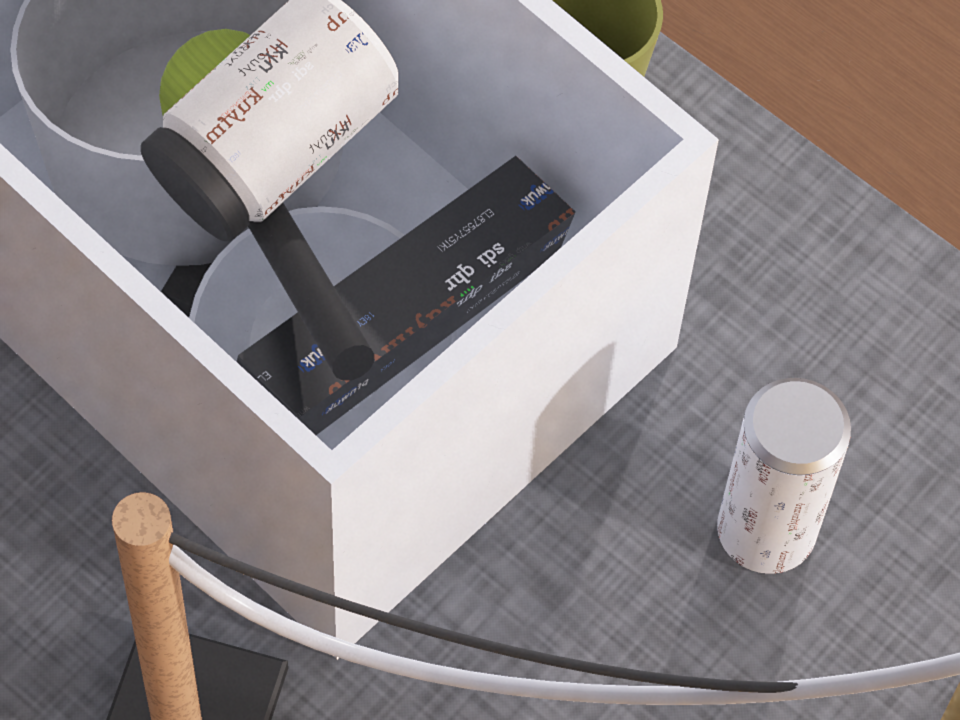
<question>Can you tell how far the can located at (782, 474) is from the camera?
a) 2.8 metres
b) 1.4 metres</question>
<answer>b) 1.4 metres</answer>
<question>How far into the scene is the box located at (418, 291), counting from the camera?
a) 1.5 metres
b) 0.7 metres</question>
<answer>a) 1.5 metres</answer>
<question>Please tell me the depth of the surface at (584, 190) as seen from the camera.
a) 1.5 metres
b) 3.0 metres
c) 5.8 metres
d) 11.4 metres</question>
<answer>a) 1.5 metres</answer>
